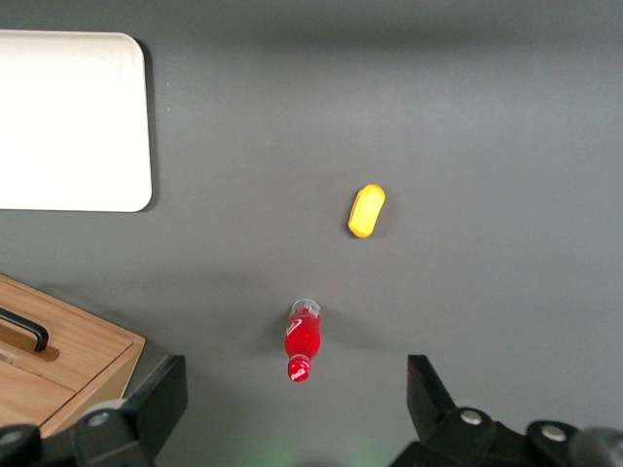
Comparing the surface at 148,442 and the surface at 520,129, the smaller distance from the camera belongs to the surface at 148,442.
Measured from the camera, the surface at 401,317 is 64.9 centimetres away.
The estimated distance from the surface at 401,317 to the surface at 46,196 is 62.2 centimetres.
